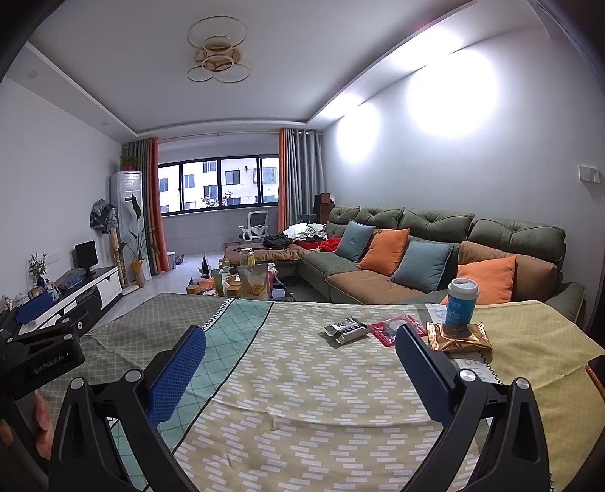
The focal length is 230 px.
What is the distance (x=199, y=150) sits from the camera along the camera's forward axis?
3.739m

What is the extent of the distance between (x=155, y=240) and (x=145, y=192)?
0.768 metres

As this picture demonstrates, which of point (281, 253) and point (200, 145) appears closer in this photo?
point (281, 253)

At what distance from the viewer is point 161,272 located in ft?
10.550

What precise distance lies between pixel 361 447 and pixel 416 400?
77mm

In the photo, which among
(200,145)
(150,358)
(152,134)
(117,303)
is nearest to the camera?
(150,358)

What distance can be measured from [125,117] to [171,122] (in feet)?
2.406

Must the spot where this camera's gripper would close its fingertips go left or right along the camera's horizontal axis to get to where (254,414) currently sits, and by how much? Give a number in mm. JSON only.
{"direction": "left", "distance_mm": 42}

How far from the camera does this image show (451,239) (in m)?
1.284

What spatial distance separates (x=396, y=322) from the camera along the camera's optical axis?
0.328 m

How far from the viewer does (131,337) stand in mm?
279

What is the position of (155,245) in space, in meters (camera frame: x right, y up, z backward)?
(-2.156, 0.236, -3.010)

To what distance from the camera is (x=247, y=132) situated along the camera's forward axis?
3315mm

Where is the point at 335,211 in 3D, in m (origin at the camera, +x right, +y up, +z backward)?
(0.476, 0.643, -2.982)

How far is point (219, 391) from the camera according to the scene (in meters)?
0.206

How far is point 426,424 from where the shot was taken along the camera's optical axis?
0.143 m

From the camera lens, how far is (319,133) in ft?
11.498

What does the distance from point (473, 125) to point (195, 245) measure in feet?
15.098

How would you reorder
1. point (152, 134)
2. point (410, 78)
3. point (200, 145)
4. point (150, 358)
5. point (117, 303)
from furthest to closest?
1. point (200, 145)
2. point (152, 134)
3. point (117, 303)
4. point (410, 78)
5. point (150, 358)

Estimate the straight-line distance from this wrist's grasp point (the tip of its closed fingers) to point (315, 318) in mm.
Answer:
237

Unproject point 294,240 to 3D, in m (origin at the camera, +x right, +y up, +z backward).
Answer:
(-0.057, 0.250, -2.875)

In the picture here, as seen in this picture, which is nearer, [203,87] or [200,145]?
[203,87]

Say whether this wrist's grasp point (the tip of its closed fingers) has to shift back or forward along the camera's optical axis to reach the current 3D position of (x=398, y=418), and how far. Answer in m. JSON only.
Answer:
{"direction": "forward", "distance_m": 0.030}

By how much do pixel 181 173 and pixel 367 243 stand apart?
12.412 ft

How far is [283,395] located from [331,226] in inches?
110.69

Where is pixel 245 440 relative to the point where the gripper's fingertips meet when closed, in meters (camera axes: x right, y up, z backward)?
(-0.046, -0.114, -0.018)

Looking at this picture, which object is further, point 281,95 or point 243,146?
point 243,146
